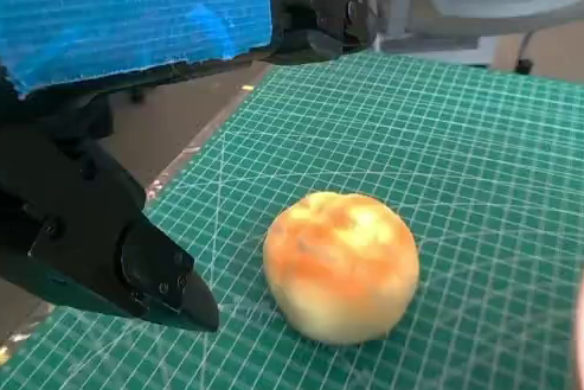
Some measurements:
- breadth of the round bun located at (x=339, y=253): 2.9 in
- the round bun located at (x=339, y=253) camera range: 8.3 in
